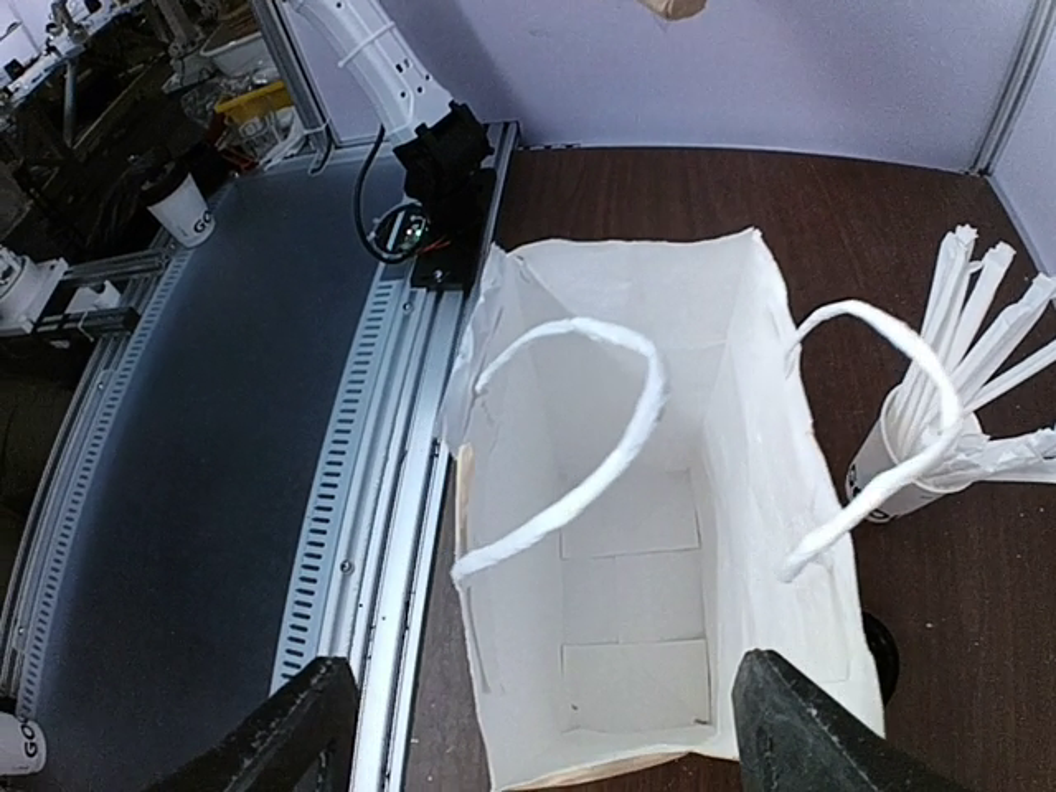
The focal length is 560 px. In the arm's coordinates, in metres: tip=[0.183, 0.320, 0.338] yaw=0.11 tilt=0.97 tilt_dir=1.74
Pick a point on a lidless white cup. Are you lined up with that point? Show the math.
Lidless white cup: pixel (878, 454)
Where the gripper would land, going straight down: (586, 699)
Gap right in the image ≈ 0.216 m
Gap up in the image ≈ 0.138 m
Image right, in the arm's axes = (cos(yaw), sin(yaw)) = (cos(0.11), sin(0.11)) = (0.994, 0.110)
Image up, in the arm's axes = (-sin(yaw), cos(yaw)) = (-0.110, 0.994)
Move = gap right · image right + gap up · image up = 0.216 · (0.994, 0.110) + 0.138 · (-0.110, 0.994) = (0.200, 0.161) m
New position = tip + move = (0.183, 0.320) + (0.200, 0.161) = (0.383, 0.481) m
Length of the move = √(0.200² + 0.161²) = 0.257 m
Lined up (within 0.02 m)? 0.257 ≥ 0.02, so no
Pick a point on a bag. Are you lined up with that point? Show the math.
Bag: pixel (614, 611)
Where the gripper would land, going straight down: (586, 699)
Gap right in the image ≈ 0.023 m
Gap up in the image ≈ 0.067 m
Image right, in the arm's axes = (cos(yaw), sin(yaw)) = (cos(0.11), sin(0.11)) = (0.994, 0.110)
Image up, in the arm's axes = (-sin(yaw), cos(yaw)) = (-0.110, 0.994)
Move = gap right · image right + gap up · image up = 0.023 · (0.994, 0.110) + 0.067 · (-0.110, 0.994) = (0.015, 0.069) m
New position = tip + move = (0.183, 0.320) + (0.015, 0.069) = (0.198, 0.389) m
Length of the move = √(0.015² + 0.069²) = 0.071 m
Lined up (within 0.02 m)? 0.071 ≥ 0.02, so no
